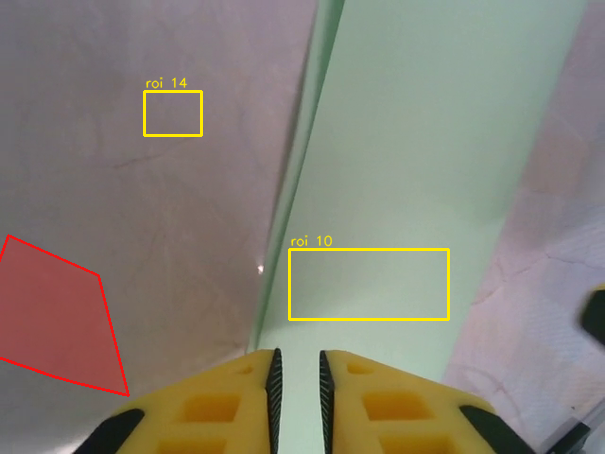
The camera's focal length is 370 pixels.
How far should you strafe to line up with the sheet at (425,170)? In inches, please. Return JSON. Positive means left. {"left_in": -1.5}
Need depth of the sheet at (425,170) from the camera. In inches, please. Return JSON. {"estimate_in": 4.4}
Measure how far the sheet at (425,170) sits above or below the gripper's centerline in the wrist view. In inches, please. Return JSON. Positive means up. {"up_in": 1.5}
